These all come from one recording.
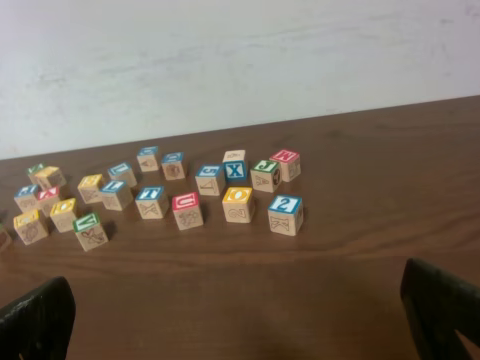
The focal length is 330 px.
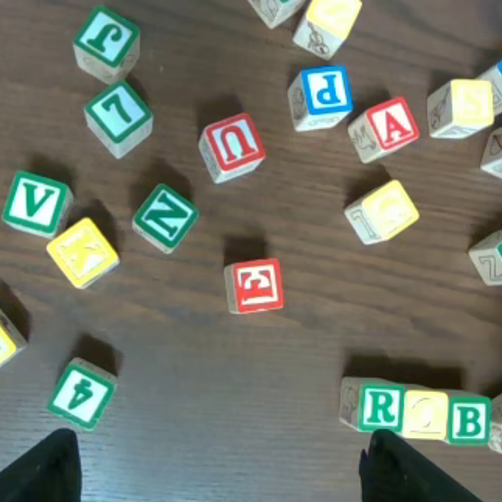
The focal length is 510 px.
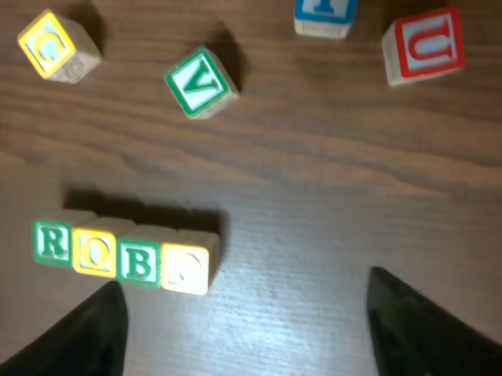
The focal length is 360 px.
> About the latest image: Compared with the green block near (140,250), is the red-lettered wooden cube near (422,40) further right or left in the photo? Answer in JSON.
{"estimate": "right"}
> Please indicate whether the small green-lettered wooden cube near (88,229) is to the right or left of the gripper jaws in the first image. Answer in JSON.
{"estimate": "left"}
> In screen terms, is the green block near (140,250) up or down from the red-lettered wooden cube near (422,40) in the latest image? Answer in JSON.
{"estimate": "down"}
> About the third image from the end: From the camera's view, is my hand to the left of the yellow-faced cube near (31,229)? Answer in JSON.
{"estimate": false}
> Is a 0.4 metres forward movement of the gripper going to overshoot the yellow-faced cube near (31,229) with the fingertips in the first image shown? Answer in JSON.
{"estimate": true}
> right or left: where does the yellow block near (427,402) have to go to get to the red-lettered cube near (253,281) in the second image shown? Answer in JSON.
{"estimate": "left"}
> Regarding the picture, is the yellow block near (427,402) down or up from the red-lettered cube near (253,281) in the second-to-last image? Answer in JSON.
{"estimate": "down"}
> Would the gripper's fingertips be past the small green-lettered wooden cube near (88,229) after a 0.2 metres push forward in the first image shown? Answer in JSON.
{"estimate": false}
